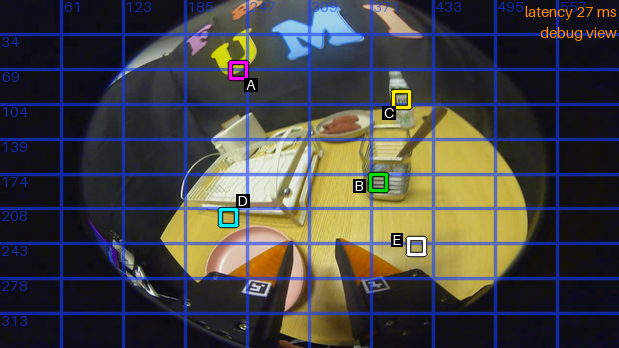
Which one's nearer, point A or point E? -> point E
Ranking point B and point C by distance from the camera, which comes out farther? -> point C
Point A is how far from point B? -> approximately 854 mm
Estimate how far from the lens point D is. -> approximately 361 mm
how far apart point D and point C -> approximately 580 mm
